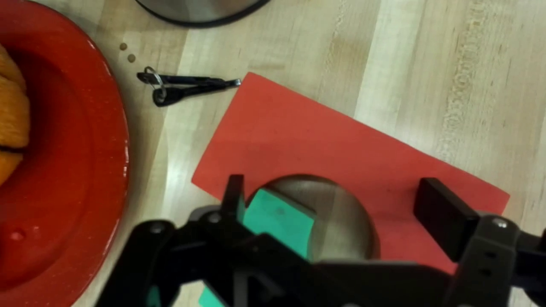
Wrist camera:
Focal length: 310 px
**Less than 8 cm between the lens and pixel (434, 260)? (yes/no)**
no

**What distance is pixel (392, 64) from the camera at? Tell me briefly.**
Looking through the camera, pixel (392, 64) is about 20.5 cm away.

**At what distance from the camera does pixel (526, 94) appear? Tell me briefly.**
By my estimate, pixel (526, 94) is 18.7 cm from the camera.

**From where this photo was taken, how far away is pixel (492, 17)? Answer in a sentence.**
From the viewpoint of this photo, pixel (492, 17) is 19.5 cm away.

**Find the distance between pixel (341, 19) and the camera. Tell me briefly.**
Pixel (341, 19) lies at roughly 21.5 cm from the camera.

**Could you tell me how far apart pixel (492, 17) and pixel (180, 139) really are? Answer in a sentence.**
Measured in 3D, the distance from pixel (492, 17) to pixel (180, 139) is 22.1 cm.

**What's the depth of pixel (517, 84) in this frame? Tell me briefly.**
The range from the camera to pixel (517, 84) is 18.9 cm.

